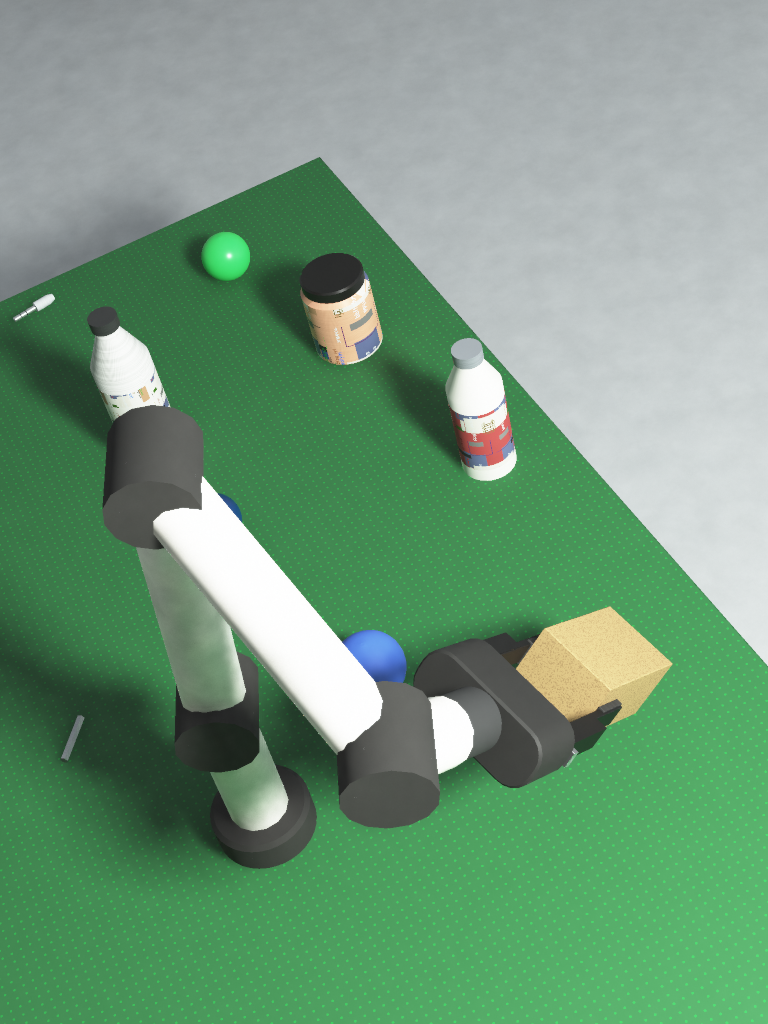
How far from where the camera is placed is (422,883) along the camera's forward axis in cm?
144.1

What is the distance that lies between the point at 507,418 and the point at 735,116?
5.381 ft

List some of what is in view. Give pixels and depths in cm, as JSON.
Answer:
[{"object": "plug", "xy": [36, 306], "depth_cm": 204.8}, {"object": "jar", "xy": [340, 309], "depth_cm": 182.6}]

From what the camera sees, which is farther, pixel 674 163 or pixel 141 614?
pixel 674 163

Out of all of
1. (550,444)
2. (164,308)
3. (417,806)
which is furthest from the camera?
(164,308)

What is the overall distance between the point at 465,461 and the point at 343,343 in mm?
223

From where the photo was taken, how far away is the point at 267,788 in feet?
4.71

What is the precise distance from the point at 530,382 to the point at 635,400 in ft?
0.58

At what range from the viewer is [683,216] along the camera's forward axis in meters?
2.96

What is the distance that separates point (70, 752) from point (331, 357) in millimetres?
536

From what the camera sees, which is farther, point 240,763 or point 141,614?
point 141,614

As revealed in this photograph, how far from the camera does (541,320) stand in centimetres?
285.5

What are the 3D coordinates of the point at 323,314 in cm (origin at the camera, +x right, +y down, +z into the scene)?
(-6.4, -21.0, 183.3)

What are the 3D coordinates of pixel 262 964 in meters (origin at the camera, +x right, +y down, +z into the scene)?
(-0.100, 0.372, 1.418)

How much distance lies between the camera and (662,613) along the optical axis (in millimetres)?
1583

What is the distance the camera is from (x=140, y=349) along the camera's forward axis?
174.1 centimetres

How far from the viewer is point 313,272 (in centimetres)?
184.2

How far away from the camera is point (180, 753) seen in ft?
4.46
